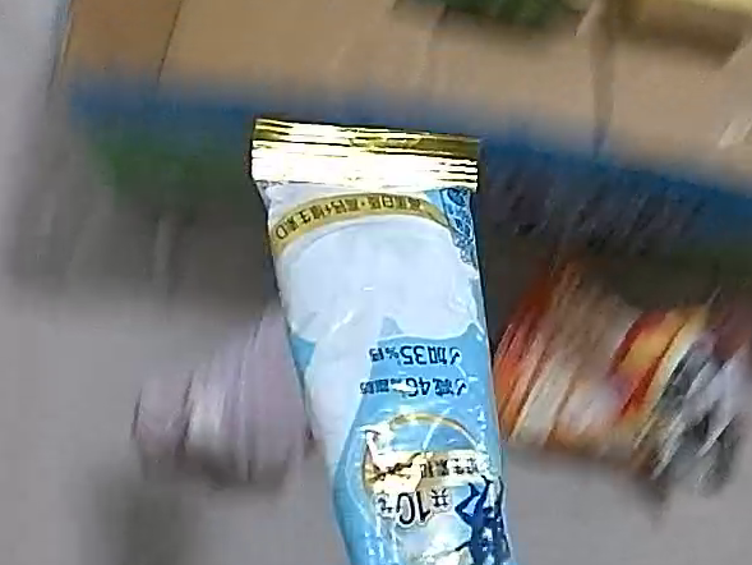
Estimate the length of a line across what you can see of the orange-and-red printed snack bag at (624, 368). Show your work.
Actual size ≈ 6.8 cm
Endpoints: (596, 464), (642, 310)
Size in pixels = √((642 − 596)² + (464 − 310)²) = 161 px
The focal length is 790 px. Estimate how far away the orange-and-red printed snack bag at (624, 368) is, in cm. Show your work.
Distance = focal length × actual size / size in pixels = 790 × 6.8 / 161 = 33.4 cm
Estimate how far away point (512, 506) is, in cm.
30.8
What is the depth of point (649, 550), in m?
0.317
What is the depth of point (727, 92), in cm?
36.3
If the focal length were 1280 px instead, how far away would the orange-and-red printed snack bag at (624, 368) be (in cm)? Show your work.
Distance = focal length × actual size / size in pixels = 1280 × 6.8 / 161 = 54.1 cm
